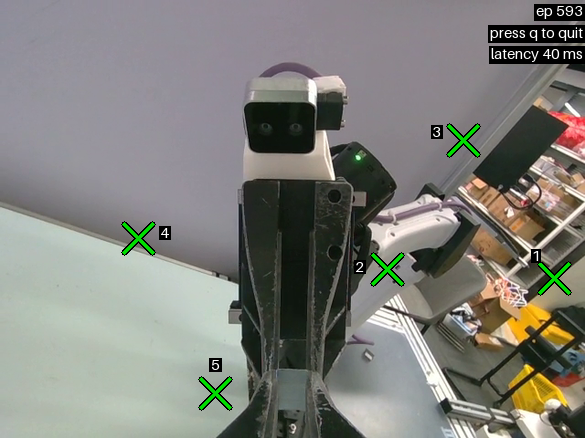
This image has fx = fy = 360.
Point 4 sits 73 cm from the camera.
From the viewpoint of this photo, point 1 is 341 cm away.
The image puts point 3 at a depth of 77 cm.
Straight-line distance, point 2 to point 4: 50 cm.
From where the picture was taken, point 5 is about 49 cm away.
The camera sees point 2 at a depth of 53 cm.
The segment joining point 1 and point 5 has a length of 393 cm.
